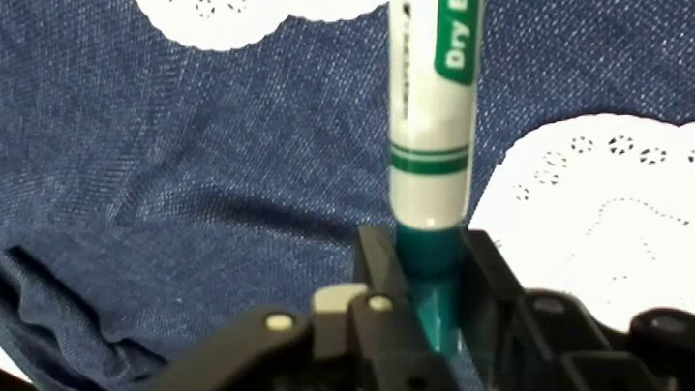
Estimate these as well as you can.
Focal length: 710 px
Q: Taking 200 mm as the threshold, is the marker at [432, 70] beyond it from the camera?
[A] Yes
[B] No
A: [B]
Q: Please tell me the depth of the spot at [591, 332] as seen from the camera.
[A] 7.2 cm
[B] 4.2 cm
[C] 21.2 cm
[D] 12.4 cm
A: [D]
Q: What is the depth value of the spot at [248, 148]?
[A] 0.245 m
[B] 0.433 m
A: [B]
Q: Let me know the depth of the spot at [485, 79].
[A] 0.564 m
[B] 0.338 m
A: [B]
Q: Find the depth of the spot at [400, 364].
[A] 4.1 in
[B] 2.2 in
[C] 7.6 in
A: [A]
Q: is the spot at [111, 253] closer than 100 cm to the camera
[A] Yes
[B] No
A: [A]
